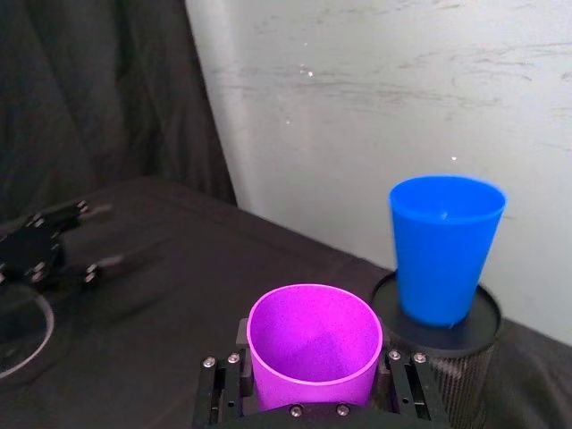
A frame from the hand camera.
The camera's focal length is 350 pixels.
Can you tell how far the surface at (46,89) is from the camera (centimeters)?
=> 70.0 cm.
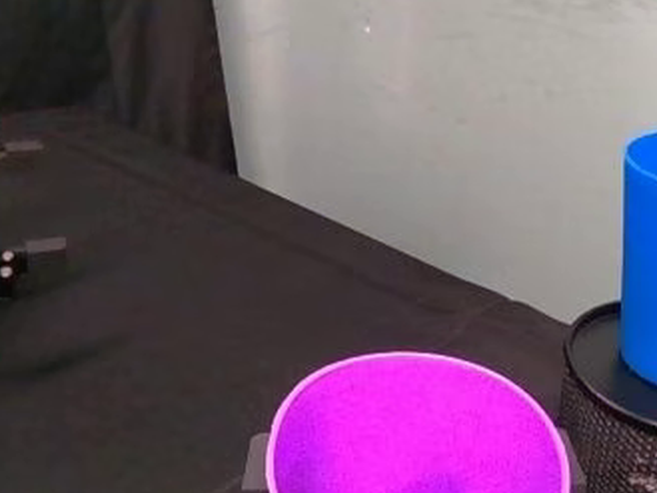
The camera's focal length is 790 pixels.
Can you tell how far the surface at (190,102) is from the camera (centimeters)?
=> 100.2 cm.
